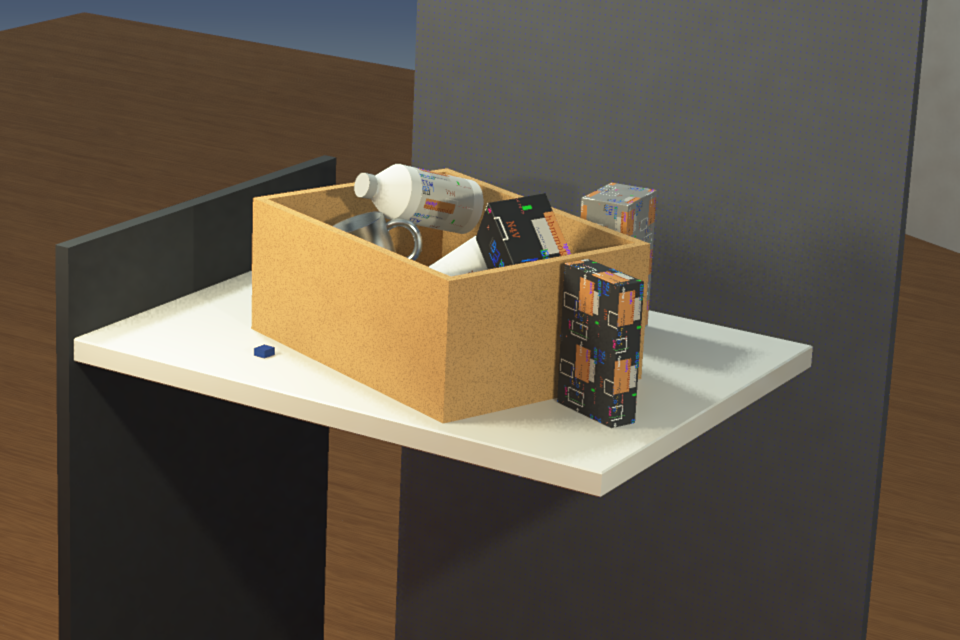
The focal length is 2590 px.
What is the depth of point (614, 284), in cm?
291.1
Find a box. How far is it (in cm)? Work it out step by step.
Position in the image: (600, 342)
Edges: (596, 420), (604, 265)
Span in pixels = sqrt((604 - 596)^2 + (420 - 265)^2) = 155 px
Actual span: about 17.9 cm
Distance = focal length * actual span / span in pixels = 2590 * 17.9 / 155 = 299.1 cm
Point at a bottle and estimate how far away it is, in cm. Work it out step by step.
Position in the image: (424, 197)
Edges: (413, 222), (424, 170)
Span in pixels = sqrt((424 - 413)^2 + (222 - 170)^2) = 53 px
Actual span: about 6.5 cm
Distance = focal length * actual span / span in pixels = 2590 * 6.5 / 53 = 317.6 cm
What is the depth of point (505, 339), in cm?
297.2
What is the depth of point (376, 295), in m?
3.014
